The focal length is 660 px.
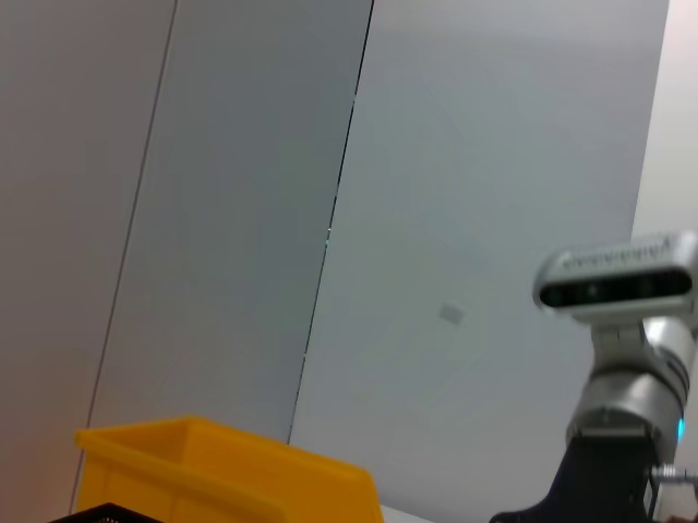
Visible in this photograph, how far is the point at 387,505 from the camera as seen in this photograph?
0.910 metres

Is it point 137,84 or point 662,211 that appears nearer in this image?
point 137,84

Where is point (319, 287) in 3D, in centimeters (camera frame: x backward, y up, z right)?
(-98.3, -3.4, -3.4)

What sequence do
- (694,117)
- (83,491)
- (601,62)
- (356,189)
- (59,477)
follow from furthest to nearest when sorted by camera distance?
1. (694,117)
2. (356,189)
3. (601,62)
4. (59,477)
5. (83,491)

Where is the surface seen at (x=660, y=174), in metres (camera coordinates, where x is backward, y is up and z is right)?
(-2.767, 0.371, 1.312)

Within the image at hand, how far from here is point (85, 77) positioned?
538 mm

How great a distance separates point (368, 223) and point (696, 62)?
241.8 cm

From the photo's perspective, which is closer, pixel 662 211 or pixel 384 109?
pixel 384 109

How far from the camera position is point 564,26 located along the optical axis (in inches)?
35.34

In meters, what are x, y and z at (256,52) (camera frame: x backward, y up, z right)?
(-0.752, 0.239, -0.096)

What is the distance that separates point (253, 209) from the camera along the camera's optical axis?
789mm

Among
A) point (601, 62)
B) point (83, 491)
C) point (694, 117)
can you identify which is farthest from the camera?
point (694, 117)

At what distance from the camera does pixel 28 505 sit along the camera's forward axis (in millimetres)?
546

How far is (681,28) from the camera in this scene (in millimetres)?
2800

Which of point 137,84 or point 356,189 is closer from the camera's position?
point 137,84

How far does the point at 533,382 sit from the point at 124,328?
520mm

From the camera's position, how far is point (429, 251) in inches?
36.63

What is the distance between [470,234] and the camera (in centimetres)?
91.2

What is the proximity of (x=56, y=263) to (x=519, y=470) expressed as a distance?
2.028 ft

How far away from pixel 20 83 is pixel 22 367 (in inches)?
8.45

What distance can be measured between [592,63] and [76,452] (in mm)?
764

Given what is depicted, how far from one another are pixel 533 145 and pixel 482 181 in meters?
0.081

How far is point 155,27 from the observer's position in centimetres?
60.2
